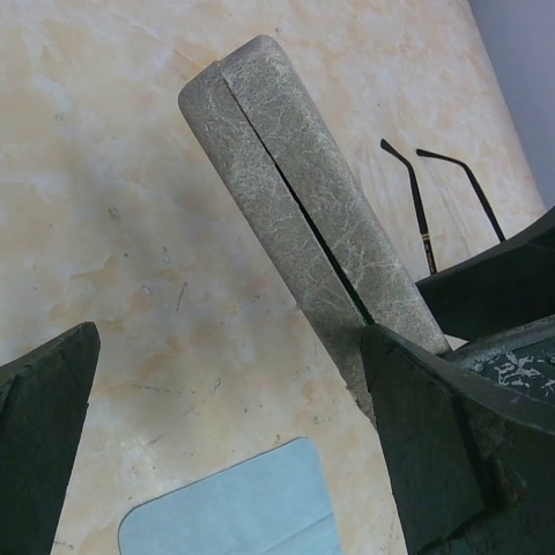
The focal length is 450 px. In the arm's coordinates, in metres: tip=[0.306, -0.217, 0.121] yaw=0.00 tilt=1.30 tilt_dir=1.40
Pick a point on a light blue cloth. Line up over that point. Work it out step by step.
Light blue cloth: pixel (265, 505)
Spot straight below the gripper: (122, 380)
Gap right in the image: about 0.093 m
Gap up in the image: about -0.063 m
Image right, in the arm's axes = (cos(yaw), sin(yaw)) = (cos(0.00), sin(0.00)) = (1.000, 0.000)
Image up, in the arm's axes = (-sin(yaw), cos(yaw)) = (0.000, 1.000)
Move = gap right * image right + gap up * image up = 0.093 * (1.000, 0.000) + (-0.063) * (0.000, 1.000) = (0.093, -0.063) m
New position = tip + move = (0.306, -0.217) + (0.093, -0.063) = (0.399, -0.280) m
Length of the move = sqrt(0.093^2 + (-0.063)^2) = 0.112 m
Lined up already (within 0.02 m)? 0.112 >= 0.02, so no
